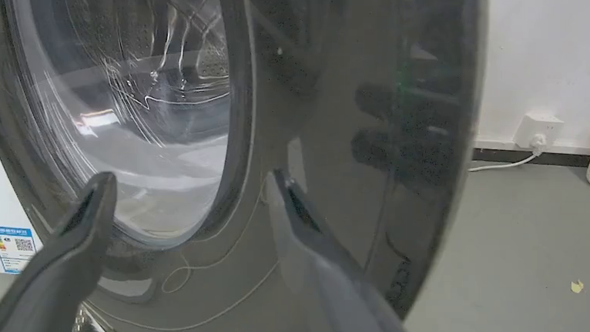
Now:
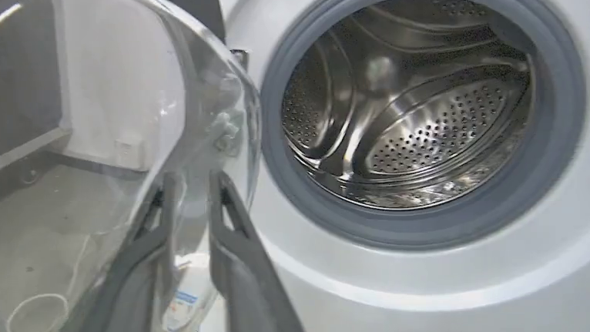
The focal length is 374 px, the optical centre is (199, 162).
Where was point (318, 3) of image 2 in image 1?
out of view
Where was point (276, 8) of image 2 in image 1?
out of view
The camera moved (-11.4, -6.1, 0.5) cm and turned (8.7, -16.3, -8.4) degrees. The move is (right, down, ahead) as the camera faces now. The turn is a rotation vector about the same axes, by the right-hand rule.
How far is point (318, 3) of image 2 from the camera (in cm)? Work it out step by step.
Match in image 1: out of view, so can't triangulate
Estimated depth ≈ 40.8 cm
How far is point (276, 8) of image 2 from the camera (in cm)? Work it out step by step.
Match in image 1: out of view, so can't triangulate
Estimated depth ≈ 42.3 cm
